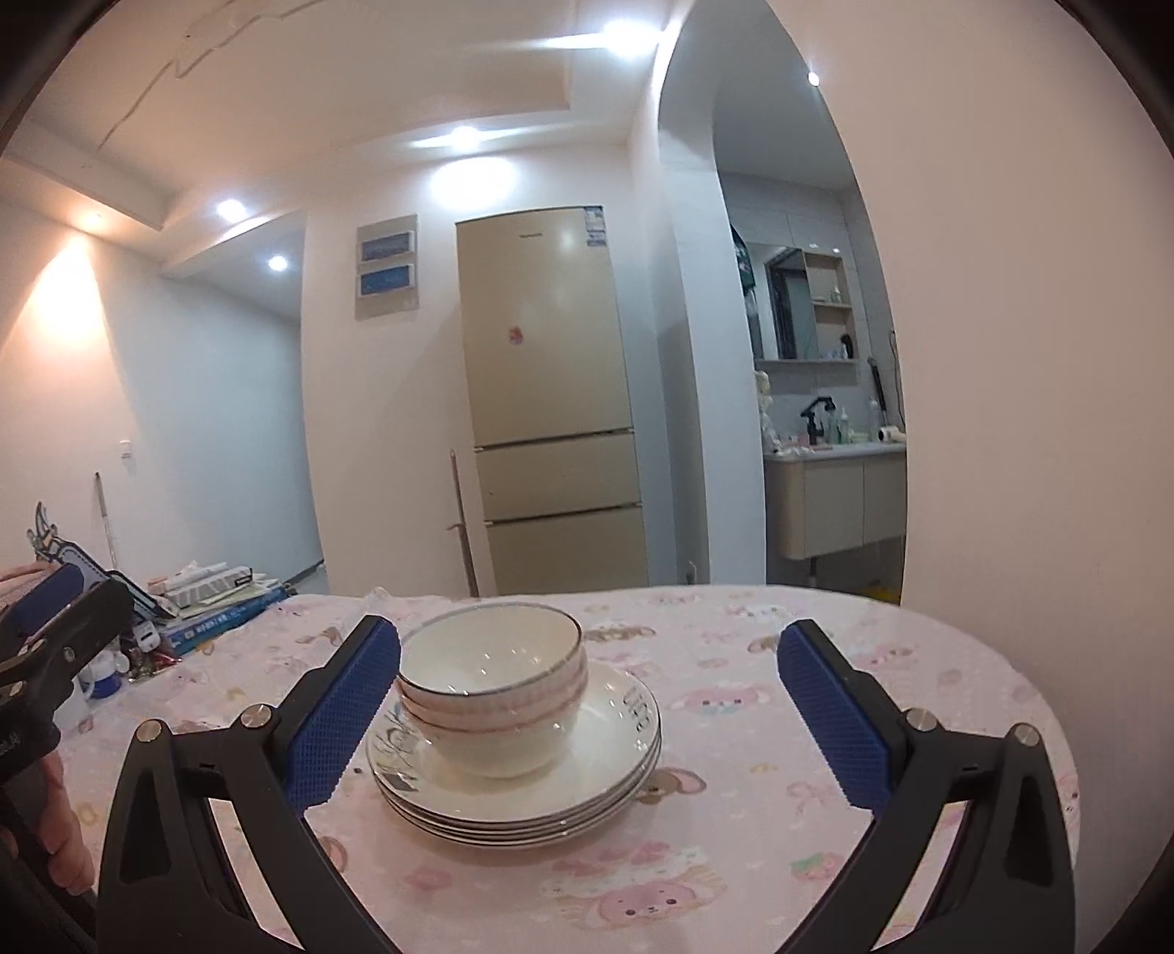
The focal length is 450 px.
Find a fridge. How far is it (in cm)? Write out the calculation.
Position in the image: (540, 319)
Edge pixels: (472, 411), (627, 394)
Span in the image = √((627 - 472)² + (411 - 394)²) = 156 px
Physical span ≈ 50.6 cm
Depth = focal length × physical span / span in the image = 450 × 50.6 / 156 = 146.0 cm
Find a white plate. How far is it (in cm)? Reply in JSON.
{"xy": [409, 759], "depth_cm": 25.4}
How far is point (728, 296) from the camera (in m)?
1.496
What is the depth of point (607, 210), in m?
1.844
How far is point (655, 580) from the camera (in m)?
2.066
